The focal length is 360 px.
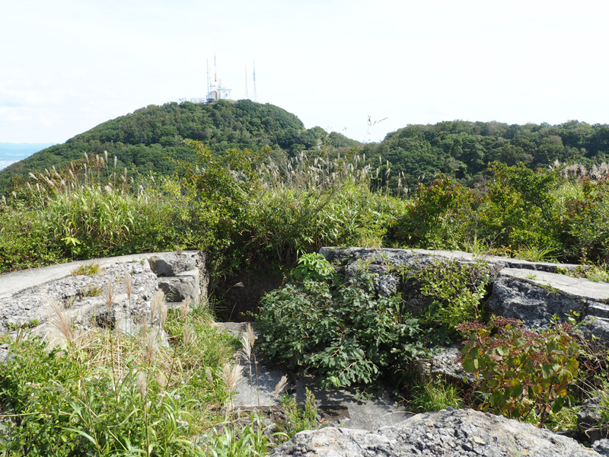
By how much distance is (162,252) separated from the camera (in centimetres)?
526

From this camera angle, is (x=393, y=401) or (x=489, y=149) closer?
(x=393, y=401)

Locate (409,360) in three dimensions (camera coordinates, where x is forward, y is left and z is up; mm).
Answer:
(3627, -1075, -1346)

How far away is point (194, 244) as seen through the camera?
551cm

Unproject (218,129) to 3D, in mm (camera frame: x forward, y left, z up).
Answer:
(21531, 5183, 5966)

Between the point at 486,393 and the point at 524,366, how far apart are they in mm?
642

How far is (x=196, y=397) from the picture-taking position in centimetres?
290

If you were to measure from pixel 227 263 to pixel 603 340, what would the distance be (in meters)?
4.80

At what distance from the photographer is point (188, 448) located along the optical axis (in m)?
1.99

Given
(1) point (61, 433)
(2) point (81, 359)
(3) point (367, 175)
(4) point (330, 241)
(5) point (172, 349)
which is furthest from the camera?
(3) point (367, 175)

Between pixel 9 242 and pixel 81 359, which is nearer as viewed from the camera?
pixel 81 359

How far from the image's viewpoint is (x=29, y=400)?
206 cm

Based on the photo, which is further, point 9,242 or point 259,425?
point 9,242

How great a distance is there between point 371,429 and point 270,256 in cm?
336

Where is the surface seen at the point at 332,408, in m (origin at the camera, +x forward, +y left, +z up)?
(3.36, -0.26, -1.70)

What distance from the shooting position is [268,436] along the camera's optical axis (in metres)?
2.67

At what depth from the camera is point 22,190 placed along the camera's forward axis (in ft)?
22.5

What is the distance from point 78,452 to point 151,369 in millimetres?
525

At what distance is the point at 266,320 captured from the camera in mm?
4266

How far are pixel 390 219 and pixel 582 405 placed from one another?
145 inches

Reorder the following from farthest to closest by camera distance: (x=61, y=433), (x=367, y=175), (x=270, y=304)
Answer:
(x=367, y=175)
(x=270, y=304)
(x=61, y=433)

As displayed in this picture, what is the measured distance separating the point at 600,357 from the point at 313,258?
3.03 m

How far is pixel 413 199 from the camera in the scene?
19.8ft
